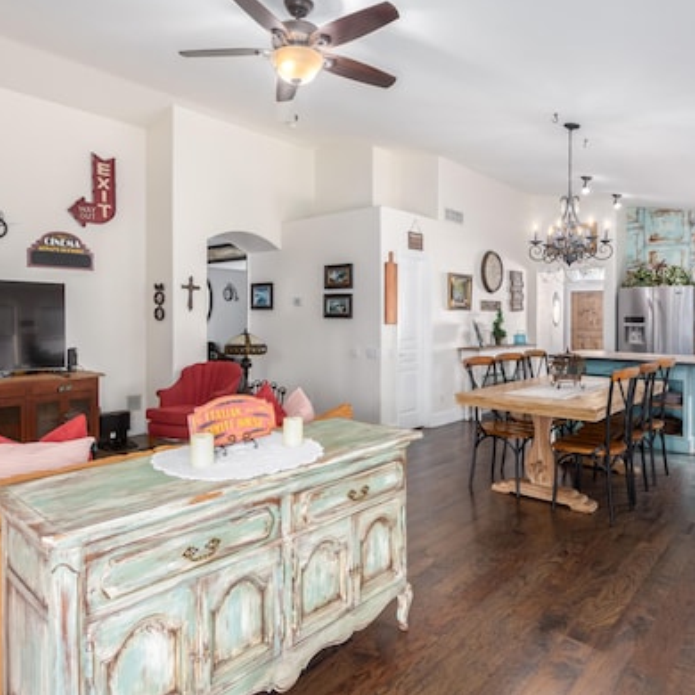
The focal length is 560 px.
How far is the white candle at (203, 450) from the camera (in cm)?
189.6
